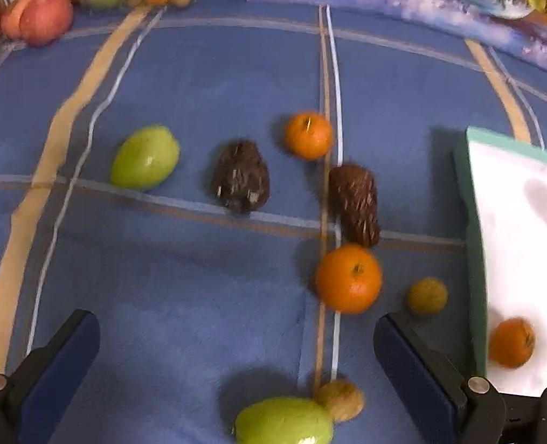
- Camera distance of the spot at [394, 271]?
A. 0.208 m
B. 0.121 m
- A
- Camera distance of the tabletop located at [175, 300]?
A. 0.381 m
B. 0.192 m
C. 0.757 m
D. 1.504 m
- B
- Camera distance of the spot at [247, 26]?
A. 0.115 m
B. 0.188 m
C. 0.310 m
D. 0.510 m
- C
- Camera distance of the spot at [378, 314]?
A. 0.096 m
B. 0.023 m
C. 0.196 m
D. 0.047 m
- C
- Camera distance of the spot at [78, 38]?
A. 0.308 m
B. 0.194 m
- A
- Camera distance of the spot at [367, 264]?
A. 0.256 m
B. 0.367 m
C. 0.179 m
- C
